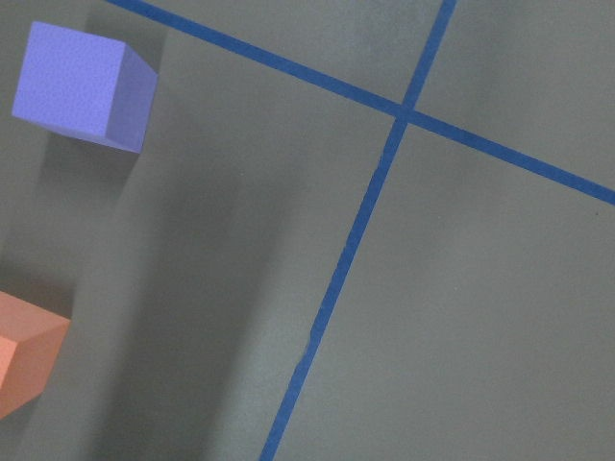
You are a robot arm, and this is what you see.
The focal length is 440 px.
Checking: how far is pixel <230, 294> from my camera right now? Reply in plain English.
13.4 inches.
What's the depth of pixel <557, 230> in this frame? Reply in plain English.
Looks like 13.3 inches.
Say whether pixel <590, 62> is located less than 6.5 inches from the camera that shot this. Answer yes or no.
No
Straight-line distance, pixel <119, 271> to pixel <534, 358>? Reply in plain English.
About 12.8 inches apart.
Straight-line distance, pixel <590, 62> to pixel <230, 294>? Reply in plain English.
The distance is about 12.8 inches.
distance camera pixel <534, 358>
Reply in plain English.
Depth: 13.4 inches.
